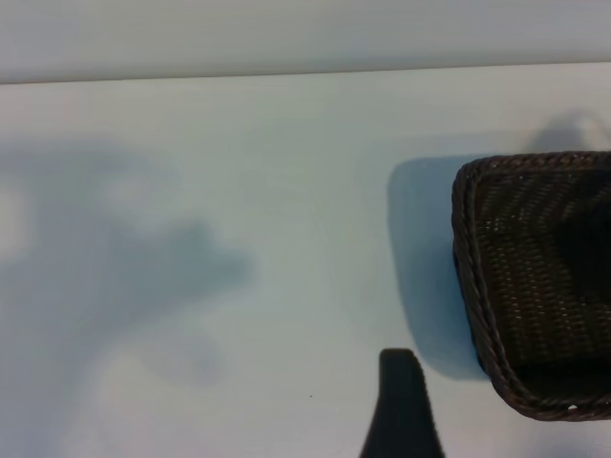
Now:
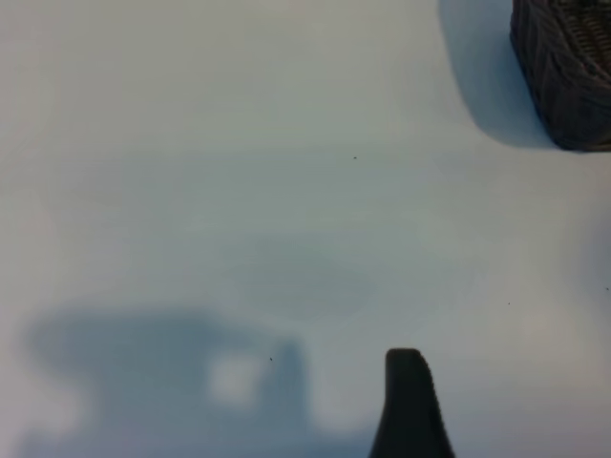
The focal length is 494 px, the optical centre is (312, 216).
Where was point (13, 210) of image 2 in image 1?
out of view
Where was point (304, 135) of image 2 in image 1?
[265, 363]
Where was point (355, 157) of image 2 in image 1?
[312, 390]
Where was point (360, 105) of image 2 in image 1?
[319, 320]
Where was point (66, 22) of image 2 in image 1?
[25, 214]
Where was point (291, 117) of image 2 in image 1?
[253, 339]
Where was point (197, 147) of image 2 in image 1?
[162, 384]
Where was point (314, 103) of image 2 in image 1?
[275, 319]
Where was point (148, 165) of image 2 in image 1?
[115, 411]
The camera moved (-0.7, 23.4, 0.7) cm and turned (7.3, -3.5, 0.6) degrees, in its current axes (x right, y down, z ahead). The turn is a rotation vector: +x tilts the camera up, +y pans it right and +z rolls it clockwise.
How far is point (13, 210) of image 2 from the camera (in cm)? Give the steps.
Match in image 1: out of view, so can't triangulate
Depth by eye: about 33.0 cm
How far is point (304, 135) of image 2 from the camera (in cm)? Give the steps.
Match in image 1: (265, 363)
Lens distortion: small
Without the rotation = (265, 363) rotated by (-7.3, 3.5, -0.6) degrees = (296, 434)
Disparity in y = 434 - 135 = 299 px
Pixels from centre = 434 - 216 = 218 px
Depth = (focal length * move down - pixels from centre * move ahead) / disparity = (494 * 23.4 - 218 * 0.7) / 299 = (11559.6 - 152.6) / 299 = 11407 / 299 = 38.2 cm
